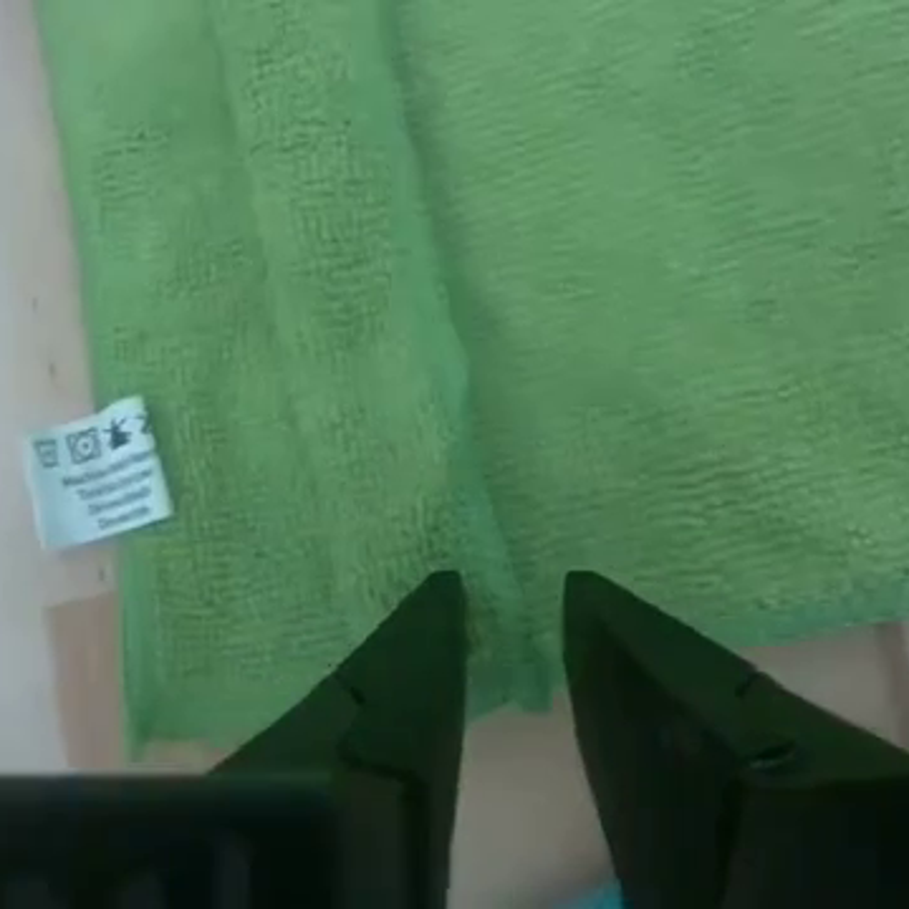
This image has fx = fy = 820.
### Sideways move to line up with the green cloth seen at (710, 299), please. Answer in cm.
Right by 3.1 cm.

### From where this photo was taken, how far away is the white tag seen at (97, 488), in cm?
14.1 cm.

### How far must you still advance to be level with the green cloth seen at (710, 299), in cm?
2.8 cm.

### The white tag seen at (97, 488) is on the left or the right of the end effector?
Left.

### Would you say the end effector should go up or down, in its camera view, to point directly at the green cloth seen at (710, 299)?
Up.

### Looking through the gripper camera, what's the vertical distance between the gripper's aim line and the white tag seen at (97, 488), in cm?
Up by 0.1 cm.

